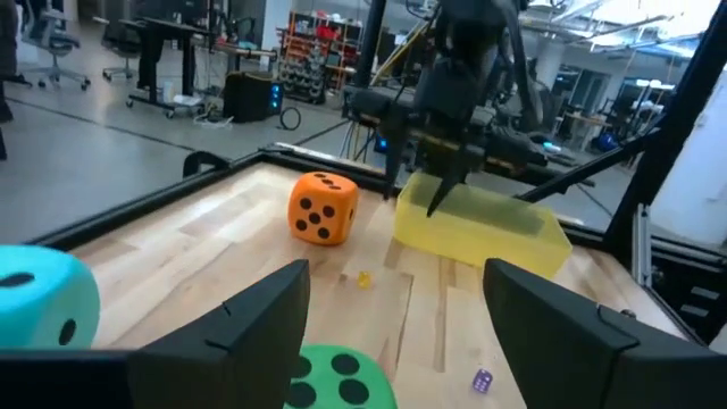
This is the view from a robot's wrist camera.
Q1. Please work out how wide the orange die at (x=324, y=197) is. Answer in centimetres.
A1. 8.6 centimetres

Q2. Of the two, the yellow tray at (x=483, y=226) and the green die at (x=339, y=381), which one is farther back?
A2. The yellow tray

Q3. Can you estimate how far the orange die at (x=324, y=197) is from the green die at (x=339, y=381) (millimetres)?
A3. 305 millimetres

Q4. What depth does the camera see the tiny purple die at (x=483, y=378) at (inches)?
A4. 12.8 inches

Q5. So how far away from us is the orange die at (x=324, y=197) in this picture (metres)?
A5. 0.488 metres

